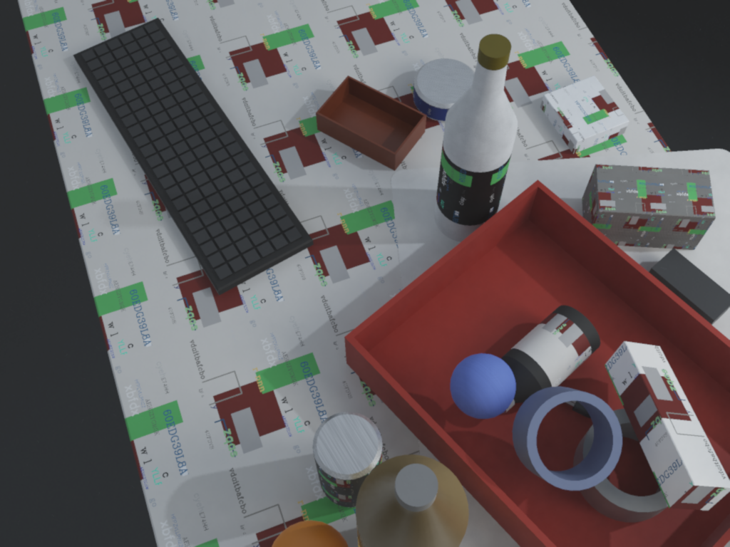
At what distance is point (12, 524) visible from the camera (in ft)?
5.68

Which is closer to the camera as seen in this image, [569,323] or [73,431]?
[569,323]

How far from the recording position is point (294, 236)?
3.370 feet

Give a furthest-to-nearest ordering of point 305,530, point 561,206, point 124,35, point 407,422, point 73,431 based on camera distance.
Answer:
point 73,431 → point 124,35 → point 561,206 → point 407,422 → point 305,530

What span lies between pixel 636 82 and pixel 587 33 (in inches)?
45.26

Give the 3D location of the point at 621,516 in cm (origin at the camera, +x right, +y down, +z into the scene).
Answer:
(26.1, 24.7, 86.2)

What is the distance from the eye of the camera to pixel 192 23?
47.79 inches

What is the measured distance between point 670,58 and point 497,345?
1.63m

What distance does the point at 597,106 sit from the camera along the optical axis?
3.619 feet

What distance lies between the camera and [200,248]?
102.3 centimetres

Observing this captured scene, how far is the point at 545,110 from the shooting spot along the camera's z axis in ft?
3.69

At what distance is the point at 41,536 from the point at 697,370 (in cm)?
135.1

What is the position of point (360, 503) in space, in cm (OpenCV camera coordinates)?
(-0.4, 17.8, 65.5)

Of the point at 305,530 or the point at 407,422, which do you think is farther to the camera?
the point at 407,422

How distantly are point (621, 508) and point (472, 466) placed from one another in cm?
15.5

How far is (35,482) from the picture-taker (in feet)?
5.81

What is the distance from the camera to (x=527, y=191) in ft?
3.23
